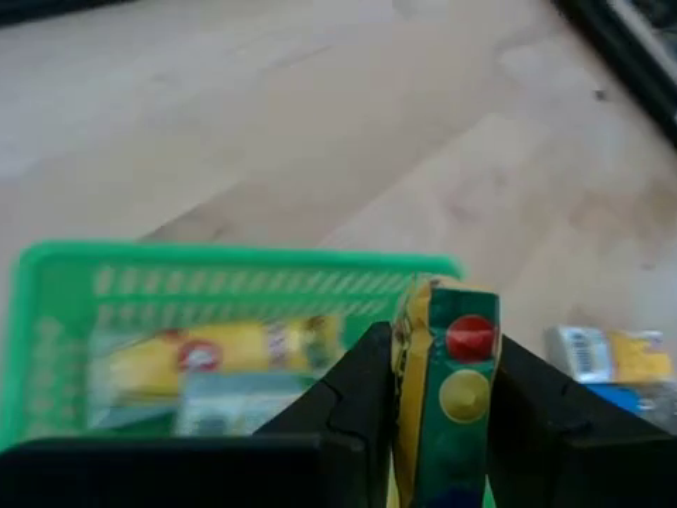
From the viewpoint of this photo, the spot at pixel 16,408 is 0.120 metres away.
Between the spot at pixel 96,41 and the yellow-orange oblong pack seen at 460,359, the one lying at greater depth is the spot at pixel 96,41.
The range from the camera to the spot at pixel 150,144 is 0.225 metres.
